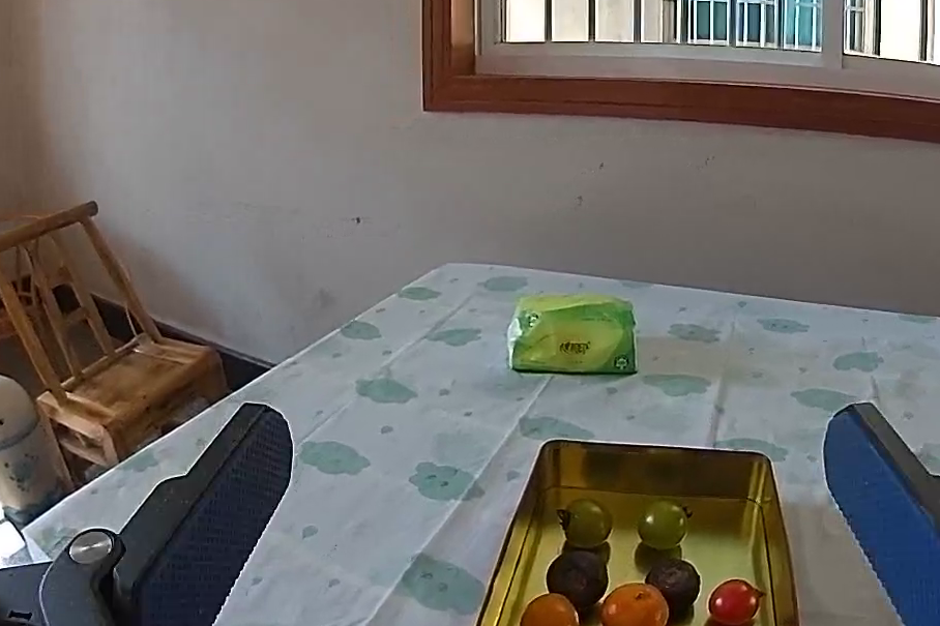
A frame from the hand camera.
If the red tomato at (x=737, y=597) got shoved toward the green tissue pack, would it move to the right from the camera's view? no
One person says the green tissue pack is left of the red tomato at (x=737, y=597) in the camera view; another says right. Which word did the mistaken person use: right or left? right
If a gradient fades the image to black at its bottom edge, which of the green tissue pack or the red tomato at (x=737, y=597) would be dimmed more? the red tomato
